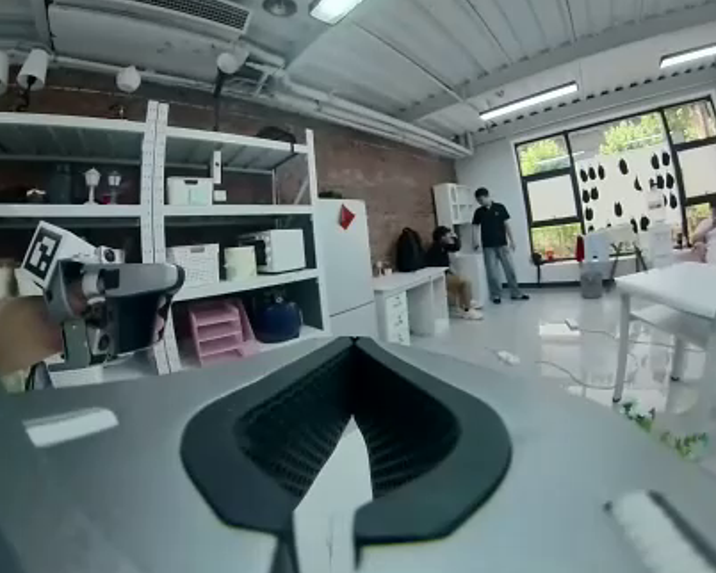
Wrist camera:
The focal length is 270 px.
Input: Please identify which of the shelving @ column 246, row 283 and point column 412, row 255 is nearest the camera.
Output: the shelving @ column 246, row 283
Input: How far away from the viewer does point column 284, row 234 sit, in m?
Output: 1.63 m
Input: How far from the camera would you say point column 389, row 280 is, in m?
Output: 2.93 m
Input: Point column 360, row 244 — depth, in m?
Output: 2.14 m
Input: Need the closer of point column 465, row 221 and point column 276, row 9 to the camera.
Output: point column 276, row 9
